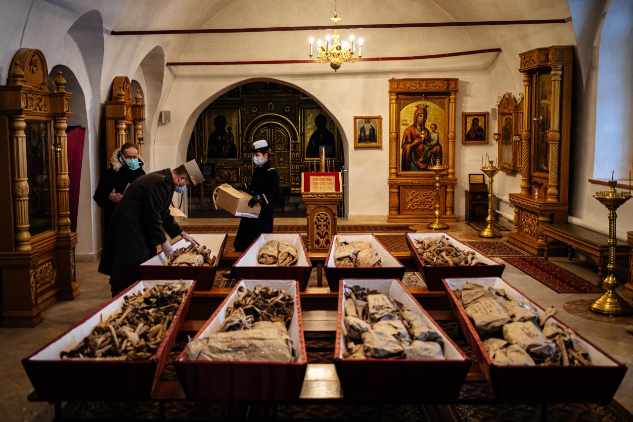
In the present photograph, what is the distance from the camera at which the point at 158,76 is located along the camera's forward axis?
42.1 feet

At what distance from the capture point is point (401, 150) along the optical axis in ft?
44.4

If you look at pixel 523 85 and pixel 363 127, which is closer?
pixel 523 85

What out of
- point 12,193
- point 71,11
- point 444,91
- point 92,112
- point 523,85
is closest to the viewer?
point 12,193

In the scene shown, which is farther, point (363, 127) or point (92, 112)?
point (363, 127)

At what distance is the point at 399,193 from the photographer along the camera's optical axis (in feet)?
44.4

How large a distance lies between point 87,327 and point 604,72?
8126 mm

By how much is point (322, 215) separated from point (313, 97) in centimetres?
498

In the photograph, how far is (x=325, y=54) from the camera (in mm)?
11516

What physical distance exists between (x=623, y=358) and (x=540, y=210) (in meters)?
4.54

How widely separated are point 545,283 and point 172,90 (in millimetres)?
8894

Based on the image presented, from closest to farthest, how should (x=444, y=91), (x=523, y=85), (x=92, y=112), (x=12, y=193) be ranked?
(x=12, y=193) → (x=92, y=112) → (x=523, y=85) → (x=444, y=91)

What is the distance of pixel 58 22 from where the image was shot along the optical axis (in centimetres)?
763

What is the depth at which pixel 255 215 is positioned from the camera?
22.5ft

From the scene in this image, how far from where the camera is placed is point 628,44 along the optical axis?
29.8 ft

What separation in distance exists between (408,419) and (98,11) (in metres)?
6.69

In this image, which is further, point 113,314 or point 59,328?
point 59,328

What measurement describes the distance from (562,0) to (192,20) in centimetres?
684

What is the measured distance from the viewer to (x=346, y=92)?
1357cm

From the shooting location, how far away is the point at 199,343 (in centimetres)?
310

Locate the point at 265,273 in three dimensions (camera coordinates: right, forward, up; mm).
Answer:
(-382, 4758, -466)

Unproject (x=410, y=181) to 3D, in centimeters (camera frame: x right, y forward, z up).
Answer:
(198, 1343, 62)

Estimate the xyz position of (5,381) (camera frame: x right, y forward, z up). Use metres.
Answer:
(-2.38, 4.88, -1.30)
